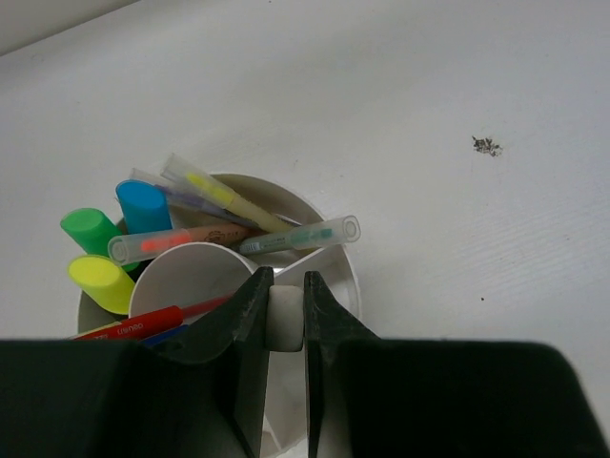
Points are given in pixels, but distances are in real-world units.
line length pixel (x=492, y=15) to pixel (x=585, y=37): 74 mm
pixel (x=184, y=390)/pixel (x=184, y=144) farther from lens: pixel (x=184, y=144)
estimated depth of pixel (x=43, y=137): 324 mm
dist pixel (x=184, y=144) to pixel (x=406, y=222): 191 mm
d(pixel (x=184, y=390), pixel (x=149, y=226)): 141 mm
